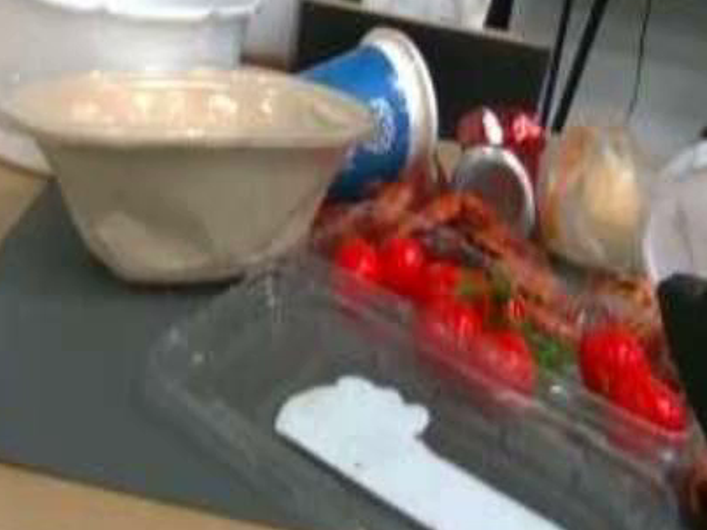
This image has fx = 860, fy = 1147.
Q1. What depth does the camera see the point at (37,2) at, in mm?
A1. 463 mm

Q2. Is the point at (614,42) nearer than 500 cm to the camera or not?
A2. yes

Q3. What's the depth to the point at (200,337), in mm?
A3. 361 mm

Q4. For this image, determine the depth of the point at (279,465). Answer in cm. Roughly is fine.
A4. 31 cm

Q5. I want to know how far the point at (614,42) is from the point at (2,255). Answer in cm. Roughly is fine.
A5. 284 cm

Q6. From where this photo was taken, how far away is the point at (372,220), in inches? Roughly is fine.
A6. 19 in

